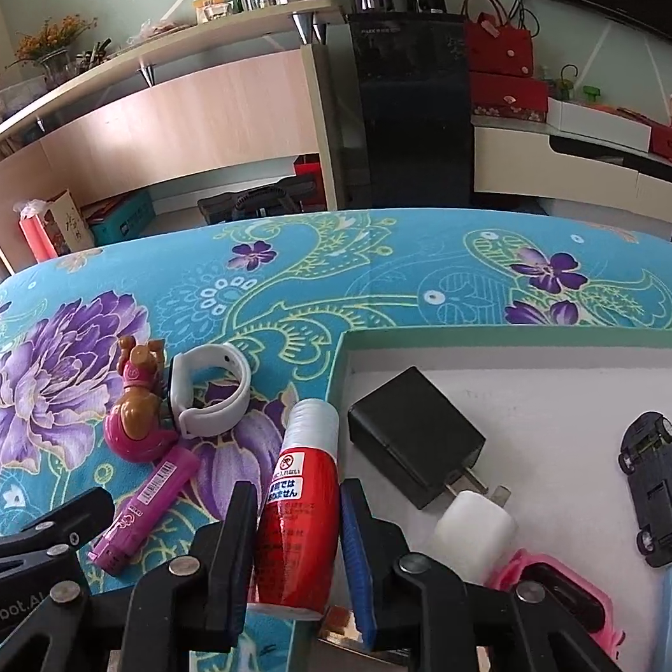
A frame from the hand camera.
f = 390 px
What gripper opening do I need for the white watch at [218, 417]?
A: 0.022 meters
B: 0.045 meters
B
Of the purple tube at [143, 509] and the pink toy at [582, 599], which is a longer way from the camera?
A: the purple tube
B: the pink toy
A
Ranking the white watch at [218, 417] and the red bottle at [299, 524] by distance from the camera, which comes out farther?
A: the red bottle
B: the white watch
B
